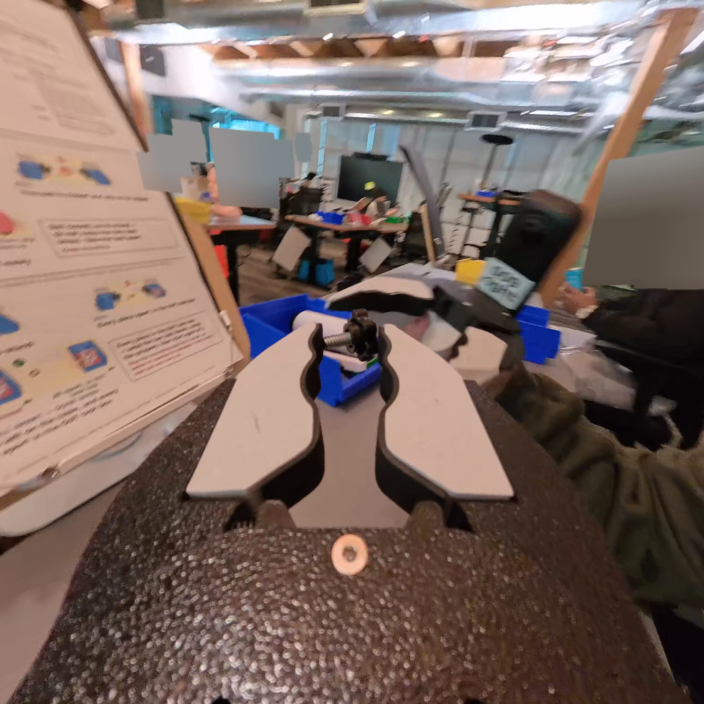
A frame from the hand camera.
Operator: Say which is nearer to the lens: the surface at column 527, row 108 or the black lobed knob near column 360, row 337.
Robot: the black lobed knob near column 360, row 337
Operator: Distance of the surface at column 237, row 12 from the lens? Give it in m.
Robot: about 3.36 m
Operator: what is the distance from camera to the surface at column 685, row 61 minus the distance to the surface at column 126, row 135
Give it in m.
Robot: about 2.22 m
